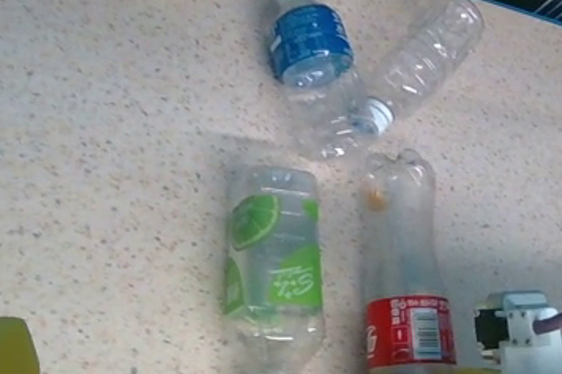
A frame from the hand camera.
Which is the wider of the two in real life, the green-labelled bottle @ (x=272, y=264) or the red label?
the green-labelled bottle
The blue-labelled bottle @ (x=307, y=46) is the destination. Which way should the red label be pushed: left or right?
left
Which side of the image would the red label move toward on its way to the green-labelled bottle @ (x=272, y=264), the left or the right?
left
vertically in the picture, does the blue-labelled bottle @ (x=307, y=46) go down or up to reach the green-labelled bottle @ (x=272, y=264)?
down
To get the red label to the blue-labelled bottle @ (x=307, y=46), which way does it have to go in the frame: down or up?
up
